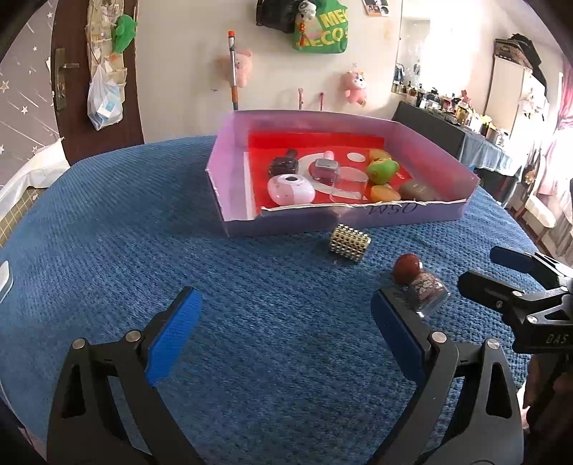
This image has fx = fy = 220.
Which way must the camera pan, left or right, for the blue knit cover at [125, 233] to arrive at the middle of the frame? Answer: left
If a torch held at the camera lights two identical objects, which ends up lit more strongly, the red round cap at [407, 269] or the green toy? Answer: the red round cap
With two side-by-side cameras at this spot, which would have the smaller pixel offset between views: the gold studded cylinder at [349, 244] or the green toy? Answer: the green toy
After a vertical flip of this frame, where would the green toy appear: left or right? Answer: right
